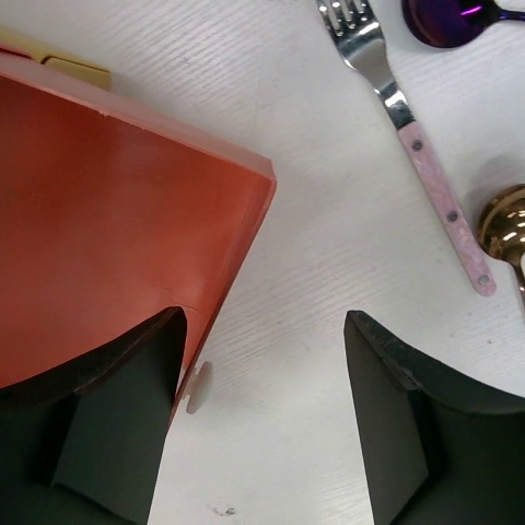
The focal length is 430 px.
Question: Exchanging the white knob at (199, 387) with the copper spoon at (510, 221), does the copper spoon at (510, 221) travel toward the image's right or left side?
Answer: left

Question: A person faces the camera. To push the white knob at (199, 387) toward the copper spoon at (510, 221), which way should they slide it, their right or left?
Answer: left

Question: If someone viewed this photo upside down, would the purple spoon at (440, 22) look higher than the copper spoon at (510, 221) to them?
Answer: no

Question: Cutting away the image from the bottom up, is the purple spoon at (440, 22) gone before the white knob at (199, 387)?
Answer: no

